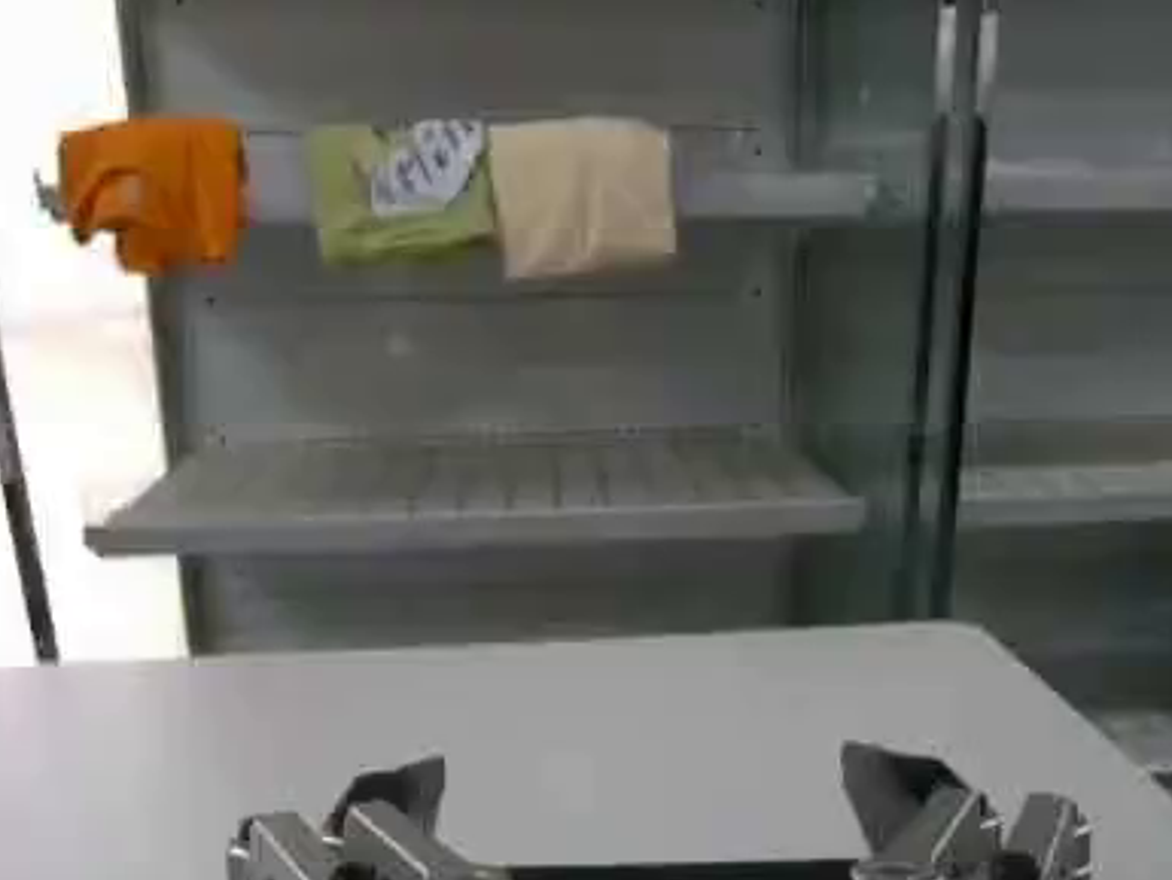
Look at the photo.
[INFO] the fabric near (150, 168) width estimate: 7.2 in
